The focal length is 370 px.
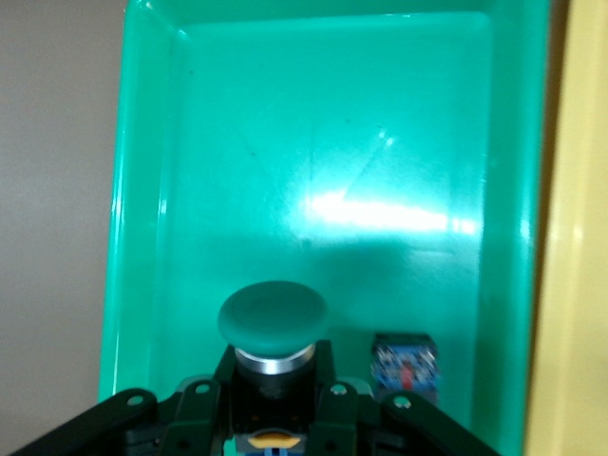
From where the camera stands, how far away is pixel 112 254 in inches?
9.14

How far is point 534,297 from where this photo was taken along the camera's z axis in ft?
0.633

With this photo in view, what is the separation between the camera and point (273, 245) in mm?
241

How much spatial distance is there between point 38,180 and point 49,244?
5.0cm

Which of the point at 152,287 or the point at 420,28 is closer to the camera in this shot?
the point at 420,28

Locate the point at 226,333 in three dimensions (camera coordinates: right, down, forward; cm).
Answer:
(-2.8, 3.7, 12.9)

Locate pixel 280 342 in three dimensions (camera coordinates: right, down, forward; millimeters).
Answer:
(-8, 37, 121)

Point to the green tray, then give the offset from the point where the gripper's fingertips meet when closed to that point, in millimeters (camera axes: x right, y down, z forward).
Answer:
(142, 190), offset (-98, -86, 81)

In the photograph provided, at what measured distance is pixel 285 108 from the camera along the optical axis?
242 mm

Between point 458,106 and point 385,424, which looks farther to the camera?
point 458,106

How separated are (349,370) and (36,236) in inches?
9.85

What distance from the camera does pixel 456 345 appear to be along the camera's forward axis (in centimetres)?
22.0

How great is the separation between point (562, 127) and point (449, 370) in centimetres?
14.9

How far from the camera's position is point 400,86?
0.229 m

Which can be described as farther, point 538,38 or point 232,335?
point 538,38

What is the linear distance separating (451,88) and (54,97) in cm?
28.4

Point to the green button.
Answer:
(273, 318)

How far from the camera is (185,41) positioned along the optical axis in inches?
10.08

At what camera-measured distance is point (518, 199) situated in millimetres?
199
